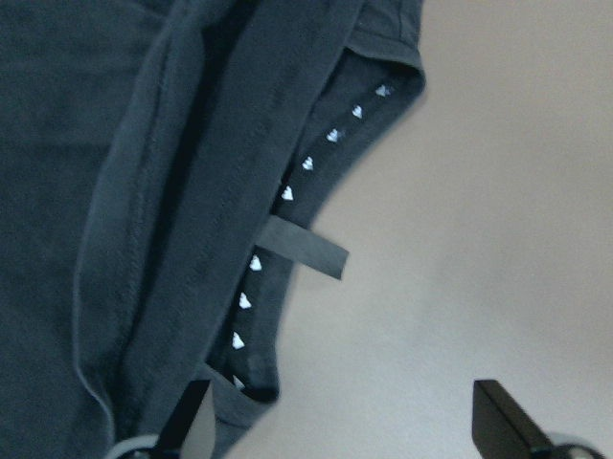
Which object has the greater depth, the surface at (9, 391) or the collar seen at (288, 191)? -> collar seen at (288, 191)
Not the pixel distance, the real one: how far is the small loop tag seen at (306, 247) from the collar seen at (288, 191), in millimeters? No need to be exact. Just the number. -> 30
Give the depth of the small loop tag seen at (306, 247) relative to the camera. (Unit: millimeters) No need to be exact. Just the number. -> 228
Depth of the surface at (138, 359) from the viewer, in millimeters? No need to be exact. Just the number. -> 195
what depth is the surface at (385, 345) at
(Unit: millimeters) No need to be exact. Just the number. -> 233
Distance from the surface at (290, 13) to the surface at (385, 345), in millimeters? No need to be exact. Just the number. -> 183
